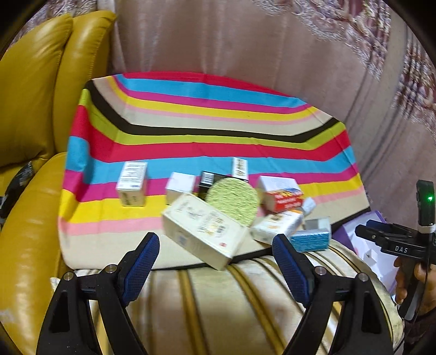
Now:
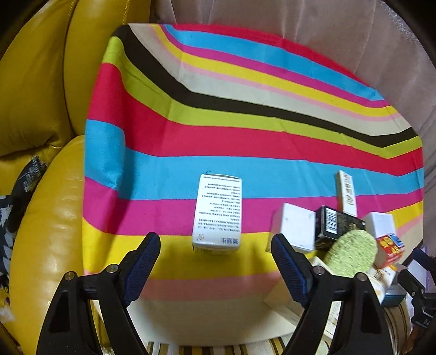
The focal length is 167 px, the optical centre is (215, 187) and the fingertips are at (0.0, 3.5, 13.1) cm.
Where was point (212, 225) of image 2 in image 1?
[127, 180]
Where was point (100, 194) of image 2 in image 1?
[74, 175]
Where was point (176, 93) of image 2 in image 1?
[121, 125]
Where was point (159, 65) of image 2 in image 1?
[110, 108]
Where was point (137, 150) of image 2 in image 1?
[96, 158]
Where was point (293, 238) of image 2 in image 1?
[176, 187]
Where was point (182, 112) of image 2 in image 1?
[124, 137]
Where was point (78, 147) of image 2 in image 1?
[60, 158]
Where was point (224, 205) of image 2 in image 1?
[135, 172]
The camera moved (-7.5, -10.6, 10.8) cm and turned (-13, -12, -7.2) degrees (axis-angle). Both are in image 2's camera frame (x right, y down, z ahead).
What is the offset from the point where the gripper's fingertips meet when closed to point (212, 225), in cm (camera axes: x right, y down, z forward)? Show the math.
Same point in image 1: (127, 180)
Lens distortion: large, but it mostly cancels out here
Corrected for the turn = (127, 180) rotated by (13, 12, 7.2) degrees = (169, 135)
Shift in y = 135 - 225 = -90 px
Pixels from centre = 135 - 187 = -52 px
Depth = (focal length × move down - pixels from centre × move ahead) / shift = (167 × (-10.6) - (-52) × 10.8) / (-90) = (-1770.2 - (-561.6)) / (-90) = -1208.6 / (-90) = 13.4 cm
Right of the camera = (x - centre x) × depth / focal length = (212 - 215) × 13.4 / 167 = -0.2 cm
Down from the camera = (y - centre y) × depth / focal length = (225 - 187) × 13.4 / 167 = 3.0 cm
Offset = (right, down, depth) - fingertips = (-0.2, 3.0, 13.4) - (0.0, 3.5, 13.1) = (-0.2, -0.5, 0.3) cm
Would closing now pinch that exact spot? yes
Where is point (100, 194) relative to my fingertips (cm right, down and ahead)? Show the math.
Same point in image 1: (74, 175)
Lens distortion: too large to triangulate
Depth ≈ 13.7 cm
Right of the camera ≈ -11.4 cm
Down from the camera ≈ 0.7 cm
Offset = (right, down, depth) - fingertips = (-11.4, 0.7, 13.7) - (0.0, 3.5, 13.1) = (-11.4, -2.8, 0.6) cm
Would closing now pinch that exact spot? no
